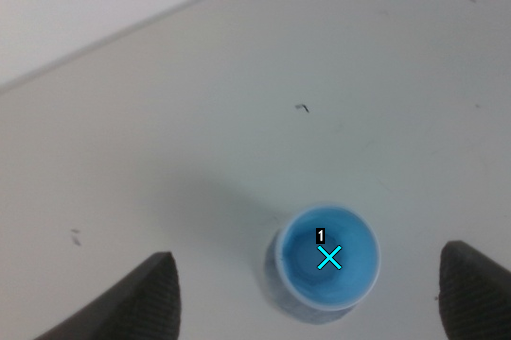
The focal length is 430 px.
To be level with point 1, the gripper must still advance 222 millimetres.
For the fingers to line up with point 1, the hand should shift 23 millimetres to the right.
